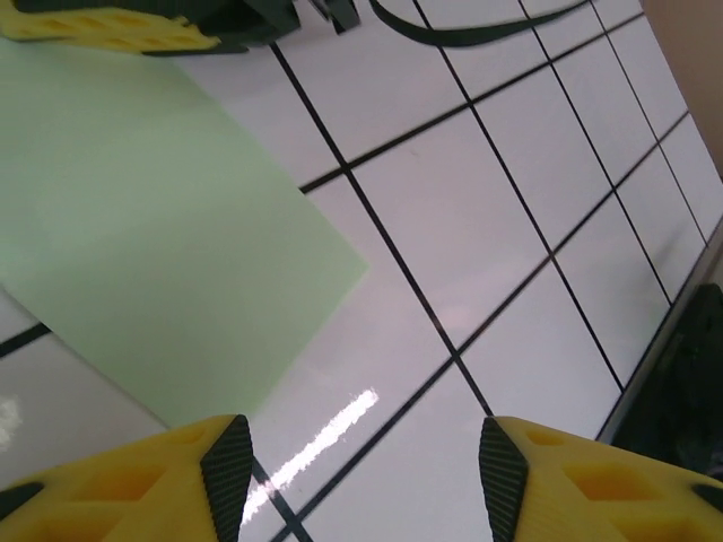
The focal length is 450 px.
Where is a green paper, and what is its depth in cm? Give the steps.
Pixel: (162, 245)
Opposite edges: (43, 321), (225, 114)
Size in pixels = sqrt((225 - 43)^2 + (321 - 114)^2) = 276 px
Actual size: about 9.5 cm
Distance = focal length * actual size / size in pixels = 450 * 9.5 / 276 = 15.5 cm
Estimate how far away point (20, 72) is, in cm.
13.8
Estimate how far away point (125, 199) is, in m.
0.148
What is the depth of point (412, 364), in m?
0.196
